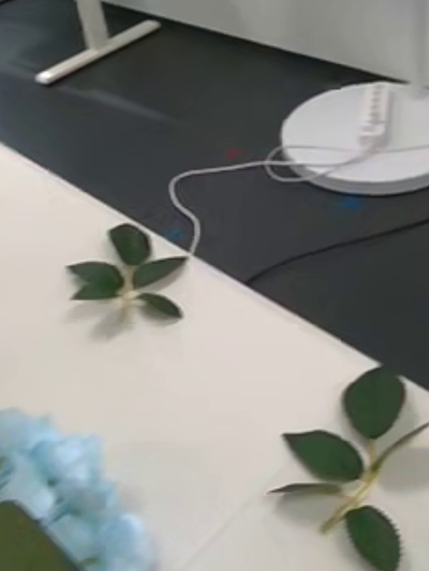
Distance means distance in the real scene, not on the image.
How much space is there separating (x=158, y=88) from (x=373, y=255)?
1.17 meters

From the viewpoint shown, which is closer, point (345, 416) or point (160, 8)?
point (345, 416)

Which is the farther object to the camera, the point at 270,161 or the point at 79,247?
the point at 270,161

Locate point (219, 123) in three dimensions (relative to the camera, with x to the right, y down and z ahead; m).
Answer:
(0.014, -0.527, 2.298)

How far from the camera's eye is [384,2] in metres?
2.14

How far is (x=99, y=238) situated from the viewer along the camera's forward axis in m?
0.71

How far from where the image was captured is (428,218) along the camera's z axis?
181.4 centimetres

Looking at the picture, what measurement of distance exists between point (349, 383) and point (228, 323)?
117mm

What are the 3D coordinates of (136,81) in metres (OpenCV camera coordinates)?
(-0.289, -0.761, 2.611)

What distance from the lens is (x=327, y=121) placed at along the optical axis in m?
2.10

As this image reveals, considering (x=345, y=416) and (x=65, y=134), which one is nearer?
(x=345, y=416)

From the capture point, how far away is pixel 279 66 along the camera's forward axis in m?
2.52

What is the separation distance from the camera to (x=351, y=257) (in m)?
1.76

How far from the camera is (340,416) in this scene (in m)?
0.52

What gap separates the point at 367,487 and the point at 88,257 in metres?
0.34

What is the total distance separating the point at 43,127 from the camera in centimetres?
245.5

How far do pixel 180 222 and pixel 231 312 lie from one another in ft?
4.45
